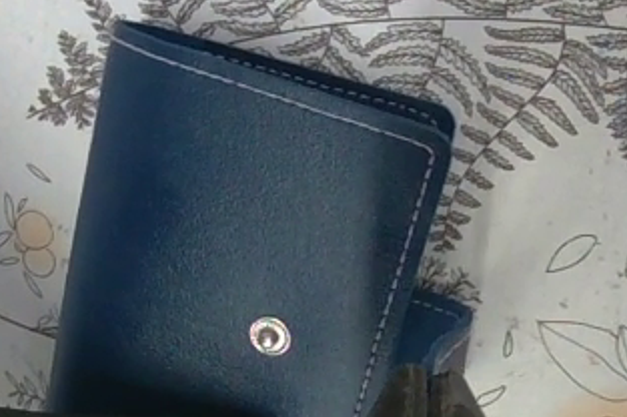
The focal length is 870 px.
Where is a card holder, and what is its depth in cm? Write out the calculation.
Pixel: (247, 311)
Endpoints: (73, 252), (466, 326)
Span in pixels = sqrt((466 - 73)^2 + (326 - 252)^2) = 400 px
Physical span ≈ 8.9 cm
Distance from the camera = focal length * physical span / span in pixels = 870 * 8.9 / 400 = 19.4 cm
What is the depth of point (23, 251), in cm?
21.2
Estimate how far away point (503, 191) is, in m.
0.19
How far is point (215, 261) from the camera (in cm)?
18.1
